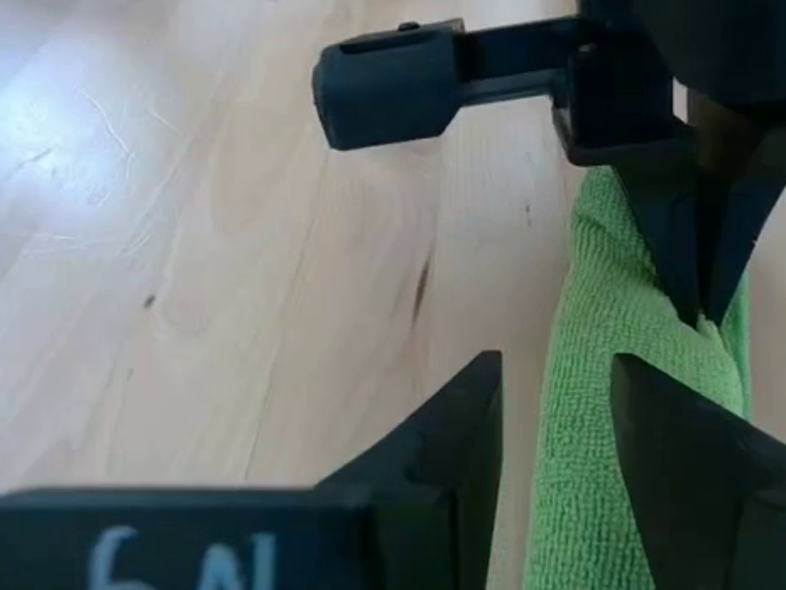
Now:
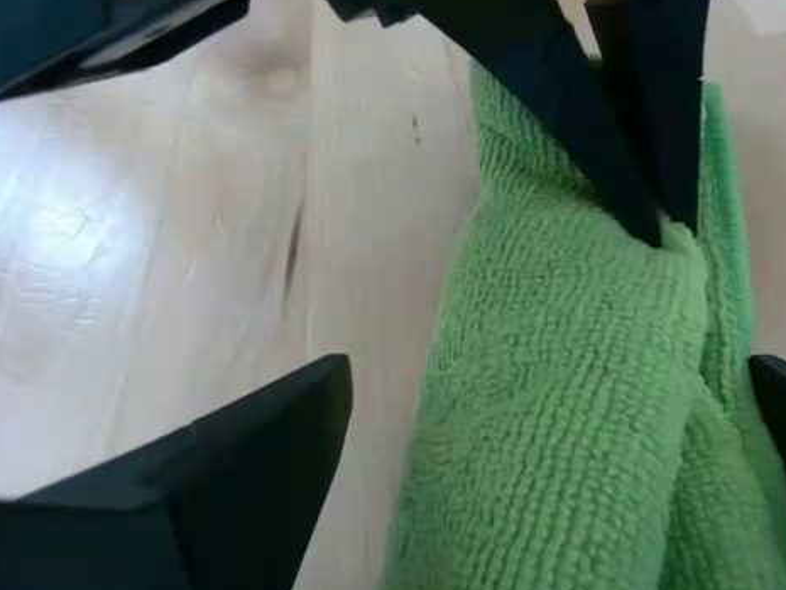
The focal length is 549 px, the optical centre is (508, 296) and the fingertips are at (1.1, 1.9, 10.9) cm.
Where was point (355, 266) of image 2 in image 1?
[470, 312]
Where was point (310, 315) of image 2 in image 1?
[432, 342]
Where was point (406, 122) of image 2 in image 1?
[521, 206]
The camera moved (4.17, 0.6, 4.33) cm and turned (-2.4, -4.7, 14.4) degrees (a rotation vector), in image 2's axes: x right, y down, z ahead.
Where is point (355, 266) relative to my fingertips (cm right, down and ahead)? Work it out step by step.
Same point in image 1: (470, 312)
Lens distortion: small
Corrected for the turn = (470, 312) rotated by (2.4, 4.7, -14.4) degrees = (517, 293)
Parallax in x = 517 - 355 = 162 px
Pixels from centre = 517 - 508 = 9 px
Depth = (focal length * move right - pixels from centre * move ahead) / parallax = (549 * 4.17 - 9 * 4.33) / 162 = (2289.33 - 38.97) / 162 = 2250.36 / 162 = 13.9 cm
Right of the camera = (x - centre x) * depth / focal length = (355 - 508) * 13.9 / 549 = -3.9 cm
Down from the camera = (y - centre y) * depth / focal length = (266 - 296) * 13.9 / 549 = -0.8 cm
From the fingertips = (right, down, depth) - fingertips = (-3.9, -0.8, 13.9) - (1.1, 1.9, 10.9) = (-5.0, -2.7, 3.0) cm
Would closing now pinch that exact spot? no
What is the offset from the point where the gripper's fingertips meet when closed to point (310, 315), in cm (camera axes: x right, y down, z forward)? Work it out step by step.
Same point in image 1: (432, 342)
Lens distortion: small
Corrected for the turn = (432, 342) rotated by (2.4, 4.7, -14.4) degrees = (488, 331)
Parallax in x = 488 - 310 = 178 px
Pixels from centre = 488 - 508 = -20 px
Depth = (focal length * move right - pixels from centre * move ahead) / parallax = (549 * 4.17 - (-20) * 4.33) / 178 = (2289.33 - (-86.6)) / 178 = 2375.93 / 178 = 13.3 cm
Right of the camera = (x - centre x) * depth / focal length = (310 - 508) * 13.3 / 549 = -4.8 cm
Down from the camera = (y - centre y) * depth / focal length = (315 - 296) * 13.3 / 549 = 0.5 cm
From the fingertips = (right, down, depth) - fingertips = (-4.8, 0.5, 13.3) - (1.1, 1.9, 10.9) = (-5.9, -1.4, 2.4) cm
Would closing now pinch that exact spot? no
